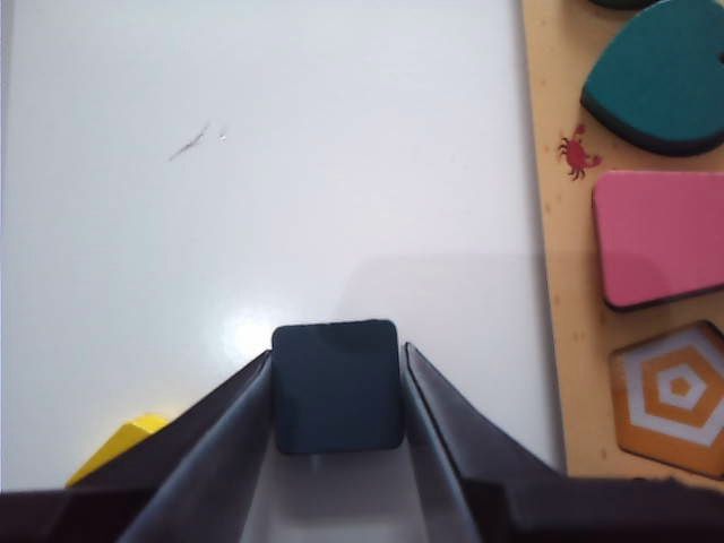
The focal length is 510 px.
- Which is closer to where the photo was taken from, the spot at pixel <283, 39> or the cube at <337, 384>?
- The cube at <337, 384>.
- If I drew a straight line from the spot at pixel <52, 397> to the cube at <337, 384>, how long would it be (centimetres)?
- 7.5 cm.
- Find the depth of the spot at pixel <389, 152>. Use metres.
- 0.137 m.
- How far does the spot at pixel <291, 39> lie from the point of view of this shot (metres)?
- 0.140 m.
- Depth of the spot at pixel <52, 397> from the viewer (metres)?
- 0.132 m.
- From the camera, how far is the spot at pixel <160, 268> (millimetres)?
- 135 mm.
